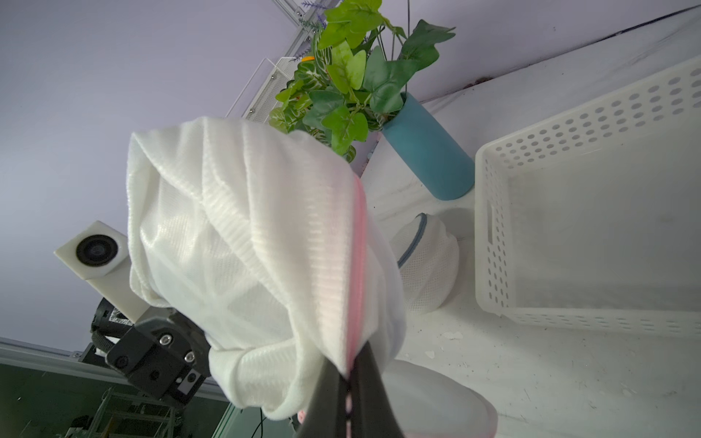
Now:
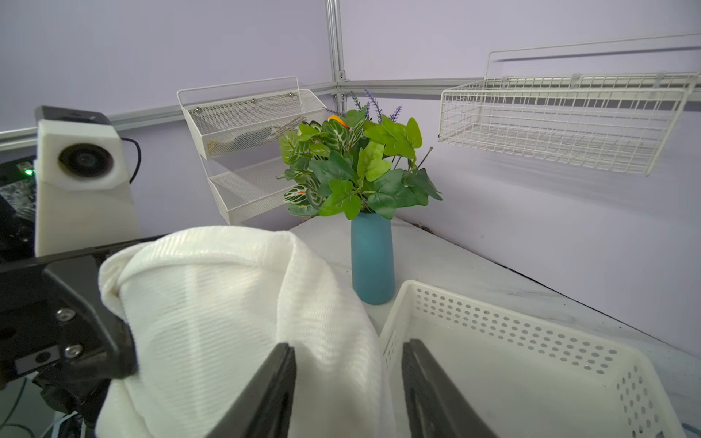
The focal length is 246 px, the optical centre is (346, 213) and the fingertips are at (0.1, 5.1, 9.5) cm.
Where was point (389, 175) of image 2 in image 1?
[371, 64]
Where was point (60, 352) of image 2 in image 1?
[189, 365]
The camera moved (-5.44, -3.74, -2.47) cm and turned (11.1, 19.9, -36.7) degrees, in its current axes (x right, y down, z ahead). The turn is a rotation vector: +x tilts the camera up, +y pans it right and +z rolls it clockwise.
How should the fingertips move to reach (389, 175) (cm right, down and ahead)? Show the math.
In image 1: (371, 64)
Lens distortion: small, but non-square pixels can throw off triangulation
Depth ≈ 32.8 cm
Right of the camera ≈ 5.8 cm
Down from the camera ≈ -4.8 cm
Offset = (right, down, depth) − fingertips = (5.8, -4.8, 32.8) − (0.1, 5.1, 9.5) = (5.7, -9.9, 23.3) cm
Between the fingers? no
